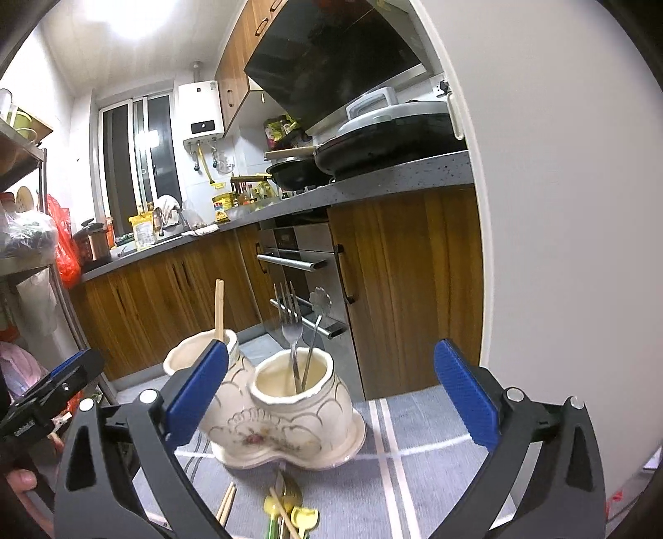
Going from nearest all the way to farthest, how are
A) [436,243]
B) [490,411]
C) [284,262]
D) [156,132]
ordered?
1. [490,411]
2. [436,243]
3. [284,262]
4. [156,132]

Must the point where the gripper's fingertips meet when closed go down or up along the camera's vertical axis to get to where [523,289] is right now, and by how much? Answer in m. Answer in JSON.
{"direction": "up", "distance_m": 0.021}

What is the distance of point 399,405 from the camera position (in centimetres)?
28.3

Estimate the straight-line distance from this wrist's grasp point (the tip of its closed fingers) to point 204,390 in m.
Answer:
0.07

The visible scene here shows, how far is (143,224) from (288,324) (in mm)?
1925

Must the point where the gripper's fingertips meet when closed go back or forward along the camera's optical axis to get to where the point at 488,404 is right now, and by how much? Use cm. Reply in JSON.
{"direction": "back", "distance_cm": 6.8}

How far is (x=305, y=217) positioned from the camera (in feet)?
2.45

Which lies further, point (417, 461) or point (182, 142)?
point (182, 142)

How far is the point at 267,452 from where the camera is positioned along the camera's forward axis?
0.732ft

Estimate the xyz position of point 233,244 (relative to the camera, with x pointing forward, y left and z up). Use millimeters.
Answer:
(1501, 588, 169)

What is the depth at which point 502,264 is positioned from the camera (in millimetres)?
192

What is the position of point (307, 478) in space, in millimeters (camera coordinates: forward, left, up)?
(205, 22, -220)

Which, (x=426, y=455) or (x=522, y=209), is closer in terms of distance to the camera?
(x=522, y=209)

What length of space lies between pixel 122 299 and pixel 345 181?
4.791 feet

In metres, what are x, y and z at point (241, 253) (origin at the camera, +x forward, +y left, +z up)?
(1.529, 0.543, 0.116)

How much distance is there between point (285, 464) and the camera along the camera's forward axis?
22.6 cm

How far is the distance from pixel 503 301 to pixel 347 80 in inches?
44.59

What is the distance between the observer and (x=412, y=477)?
179 millimetres

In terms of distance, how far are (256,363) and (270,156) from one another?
1.11 metres

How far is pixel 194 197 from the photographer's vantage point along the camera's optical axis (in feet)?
5.84

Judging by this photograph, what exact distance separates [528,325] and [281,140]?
173.5 centimetres

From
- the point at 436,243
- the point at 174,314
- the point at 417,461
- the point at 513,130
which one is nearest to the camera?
the point at 513,130

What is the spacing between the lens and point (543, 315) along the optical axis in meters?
0.16

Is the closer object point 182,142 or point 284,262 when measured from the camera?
point 284,262

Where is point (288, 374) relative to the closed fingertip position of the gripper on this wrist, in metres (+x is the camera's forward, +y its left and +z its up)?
(0.109, 0.041, -0.066)

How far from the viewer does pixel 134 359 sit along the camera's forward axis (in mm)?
1206

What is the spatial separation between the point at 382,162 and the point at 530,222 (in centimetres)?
28.4
